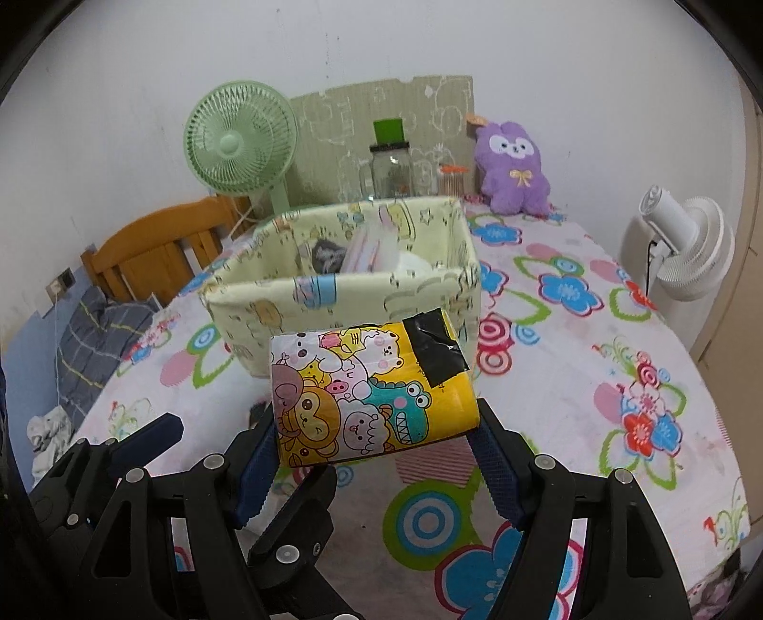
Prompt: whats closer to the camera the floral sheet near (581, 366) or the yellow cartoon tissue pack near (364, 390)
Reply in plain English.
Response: Of the floral sheet and the yellow cartoon tissue pack near (364, 390), the camera is closer to the yellow cartoon tissue pack.

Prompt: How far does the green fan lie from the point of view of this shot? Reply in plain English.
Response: Seen from the camera, the green fan lies at a depth of 34.7 cm.

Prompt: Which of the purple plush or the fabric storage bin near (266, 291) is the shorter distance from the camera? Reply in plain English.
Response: Of the purple plush and the fabric storage bin near (266, 291), the camera is closer to the fabric storage bin.

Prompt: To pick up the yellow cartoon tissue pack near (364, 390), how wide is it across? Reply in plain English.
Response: The true width of the yellow cartoon tissue pack near (364, 390) is 4.8 cm.

